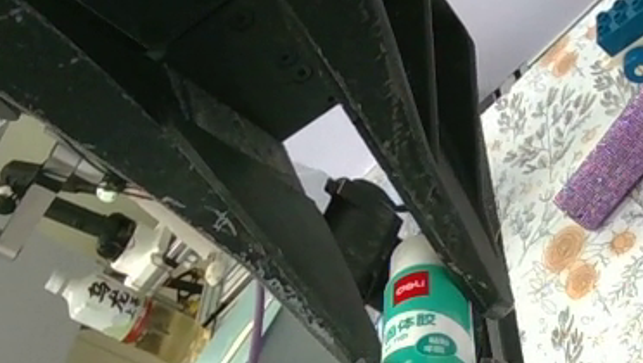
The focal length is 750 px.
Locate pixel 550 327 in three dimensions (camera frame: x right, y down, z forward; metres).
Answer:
(0.160, 0.101, 0.499)

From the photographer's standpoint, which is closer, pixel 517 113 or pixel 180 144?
pixel 180 144

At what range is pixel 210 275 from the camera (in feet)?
4.049

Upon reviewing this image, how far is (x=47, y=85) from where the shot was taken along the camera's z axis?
158mm

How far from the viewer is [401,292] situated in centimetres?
15.8

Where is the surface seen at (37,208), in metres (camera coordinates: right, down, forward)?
(-0.342, 0.037, 0.975)

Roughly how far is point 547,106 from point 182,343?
0.684 meters

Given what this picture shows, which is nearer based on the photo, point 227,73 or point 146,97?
point 146,97

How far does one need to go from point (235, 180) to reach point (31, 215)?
872 millimetres

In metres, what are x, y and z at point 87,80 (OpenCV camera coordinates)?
(-0.045, -0.019, 0.157)

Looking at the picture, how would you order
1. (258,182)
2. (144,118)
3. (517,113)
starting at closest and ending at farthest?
(144,118) → (258,182) → (517,113)

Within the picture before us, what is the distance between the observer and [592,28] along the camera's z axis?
2.229 ft

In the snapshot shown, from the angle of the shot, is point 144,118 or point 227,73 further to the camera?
point 227,73

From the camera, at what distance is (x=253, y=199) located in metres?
0.173

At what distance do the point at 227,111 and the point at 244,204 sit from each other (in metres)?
0.034

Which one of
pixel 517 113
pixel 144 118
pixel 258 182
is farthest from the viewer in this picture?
pixel 517 113

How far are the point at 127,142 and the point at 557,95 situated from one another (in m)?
0.564

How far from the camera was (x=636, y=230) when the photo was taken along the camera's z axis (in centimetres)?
47.8

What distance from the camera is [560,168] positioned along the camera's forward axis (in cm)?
59.6

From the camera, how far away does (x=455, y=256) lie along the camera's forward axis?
0.520 ft

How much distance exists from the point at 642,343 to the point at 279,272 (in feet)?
1.090

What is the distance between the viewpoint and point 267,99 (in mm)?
198
